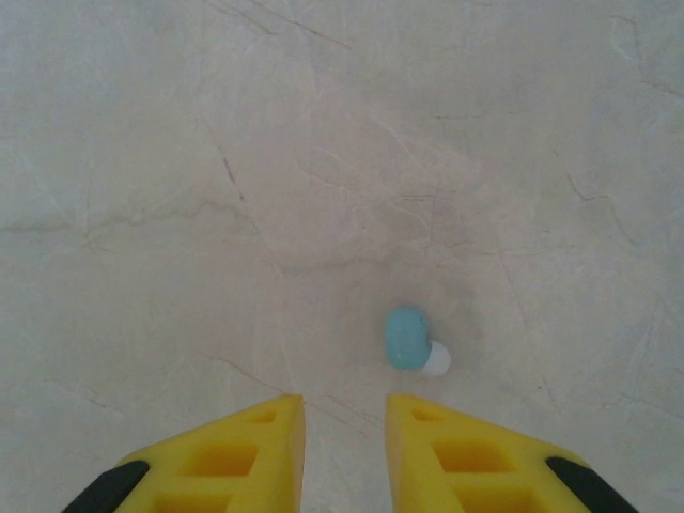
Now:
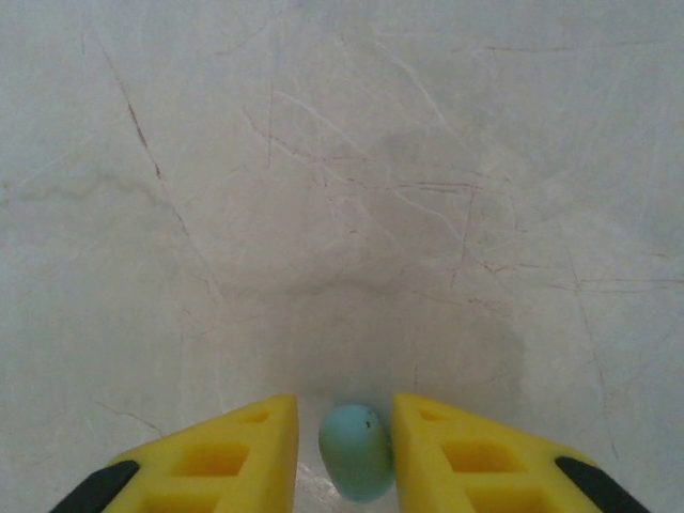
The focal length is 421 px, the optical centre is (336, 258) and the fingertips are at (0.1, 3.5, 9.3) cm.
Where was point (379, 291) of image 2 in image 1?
[381, 263]
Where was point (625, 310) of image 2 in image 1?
[531, 266]
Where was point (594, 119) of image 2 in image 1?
[499, 154]
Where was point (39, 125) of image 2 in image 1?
[165, 173]
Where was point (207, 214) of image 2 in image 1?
[273, 221]
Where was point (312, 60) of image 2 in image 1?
[335, 128]
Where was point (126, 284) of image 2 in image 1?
[219, 270]
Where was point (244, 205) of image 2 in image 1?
[295, 215]
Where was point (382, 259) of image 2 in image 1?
[382, 243]
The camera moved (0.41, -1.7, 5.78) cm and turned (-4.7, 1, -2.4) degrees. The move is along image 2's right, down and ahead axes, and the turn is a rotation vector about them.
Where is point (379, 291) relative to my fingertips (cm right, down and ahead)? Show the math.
In image 1: (381, 263)
Lens distortion: small
With the camera's turn undone = (381, 263) rotated by (4.7, -1, 2.4) degrees = (374, 230)
Parallax in y = 230 − 291 = -61 px
Pixels from centre = 230 − 258 = -28 px
Depth = (focal length × move down − pixels from centre × move ahead) / parallax = (421 × (-1.7) − (-28) × 5.78) / (-61) = (-715.7 − (-161.84)) / (-61) = -553.86 / (-61) = 9.1 cm
Right of the camera = (x − centre x) × depth / focal length = (379 − 336) × 9.1 / 421 = 0.9 cm
Down from the camera = (y − centre y) × depth / focal length = (291 − 258) × 9.1 / 421 = 0.7 cm
Offset = (right, down, depth) − fingertips = (0.9, 0.7, 9.1) − (0.1, 3.5, 9.3) = (0.8, -2.8, -0.2) cm
Would closing now pinch that exact spot? no
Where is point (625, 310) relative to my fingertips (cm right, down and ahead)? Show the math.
In image 1: (531, 266)
Lens distortion: small
With the camera's turn undone = (531, 266) rotated by (4.7, -1, 2.4) degrees = (523, 239)
Parallax in x = 523 − 625 = -102 px
Pixels from centre = 523 − 336 = 187 px
Depth = (focal length × move right − pixels from centre × move ahead) / parallax = (421 × 0.41 − 187 × 5.78) / (-102) = (172.61 − 1080.86) / (-102) = -908.25 / (-102) = 8.9 cm
Right of the camera = (x − centre x) × depth / focal length = (625 − 336) × 8.9 / 421 = 6.1 cm
Down from the camera = (y − centre y) × depth / focal length = (310 − 258) × 8.9 / 421 = 1.1 cm
Offset = (right, down, depth) − fingertips = (6.1, 1.1, 8.9) − (0.1, 3.5, 9.3) = (6.0, -2.4, -0.4) cm
Would closing now pinch that exact spot? no
